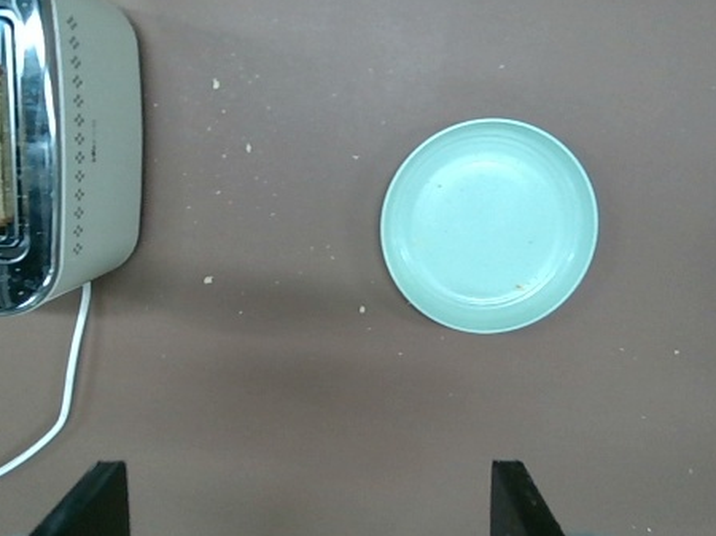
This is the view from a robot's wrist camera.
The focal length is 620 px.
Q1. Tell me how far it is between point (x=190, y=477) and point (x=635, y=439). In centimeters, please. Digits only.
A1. 45.4

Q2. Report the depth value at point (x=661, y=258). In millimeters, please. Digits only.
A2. 594

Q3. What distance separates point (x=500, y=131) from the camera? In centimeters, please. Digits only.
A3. 55.6

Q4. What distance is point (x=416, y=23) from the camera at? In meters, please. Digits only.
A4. 0.550

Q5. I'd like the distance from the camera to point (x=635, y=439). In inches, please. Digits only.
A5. 24.8

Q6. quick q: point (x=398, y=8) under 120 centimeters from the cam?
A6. yes

